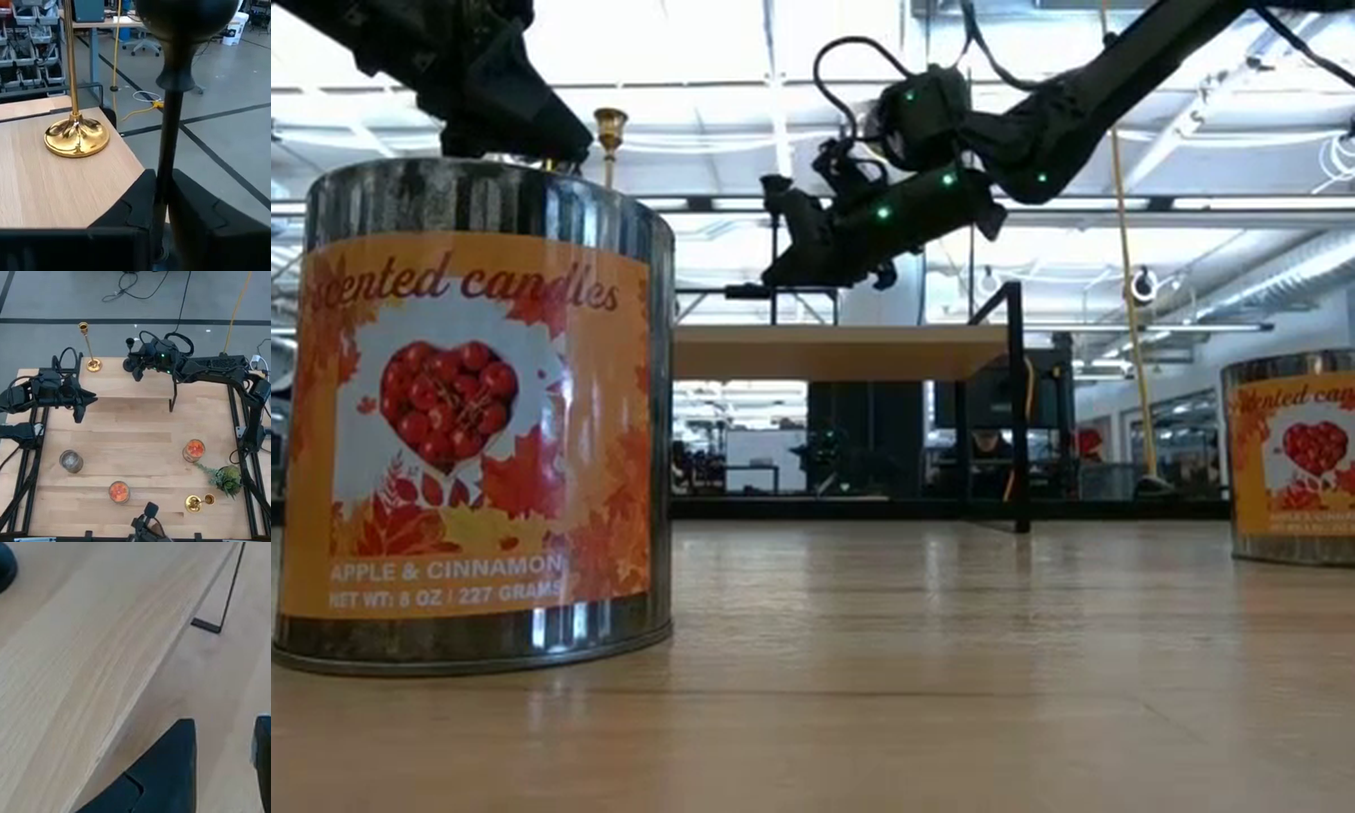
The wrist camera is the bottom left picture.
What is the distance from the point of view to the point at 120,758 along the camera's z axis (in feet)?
1.274

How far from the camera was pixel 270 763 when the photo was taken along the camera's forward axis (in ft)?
0.296

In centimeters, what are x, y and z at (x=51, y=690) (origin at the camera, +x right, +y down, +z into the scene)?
(-4.6, 0.7, 25.0)

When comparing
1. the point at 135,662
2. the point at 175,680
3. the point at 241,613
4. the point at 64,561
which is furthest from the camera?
the point at 241,613

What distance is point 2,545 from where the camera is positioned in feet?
1.026

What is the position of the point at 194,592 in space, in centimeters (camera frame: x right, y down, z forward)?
(4.2, -6.1, 30.7)

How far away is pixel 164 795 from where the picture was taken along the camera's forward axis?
0.222 ft

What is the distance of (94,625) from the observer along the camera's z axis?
282 millimetres

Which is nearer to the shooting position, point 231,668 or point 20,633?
point 20,633

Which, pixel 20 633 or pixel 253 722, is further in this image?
pixel 253 722

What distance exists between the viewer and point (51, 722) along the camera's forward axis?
0.236 meters

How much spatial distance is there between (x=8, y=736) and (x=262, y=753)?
0.540ft

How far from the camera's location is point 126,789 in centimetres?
7.0

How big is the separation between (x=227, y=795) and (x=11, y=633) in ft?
0.720

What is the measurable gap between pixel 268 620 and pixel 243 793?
0.227 m

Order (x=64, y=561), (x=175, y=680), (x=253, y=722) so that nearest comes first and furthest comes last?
(x=64, y=561), (x=253, y=722), (x=175, y=680)

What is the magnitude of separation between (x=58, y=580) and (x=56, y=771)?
0.148 m

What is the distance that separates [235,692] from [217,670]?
3.3 centimetres

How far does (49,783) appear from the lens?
0.704 feet

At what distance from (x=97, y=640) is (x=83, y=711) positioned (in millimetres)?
54

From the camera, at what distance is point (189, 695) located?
1.421ft

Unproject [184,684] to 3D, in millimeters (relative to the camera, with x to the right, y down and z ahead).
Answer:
(51, 7, 440)

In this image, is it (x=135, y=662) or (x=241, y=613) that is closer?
(x=135, y=662)
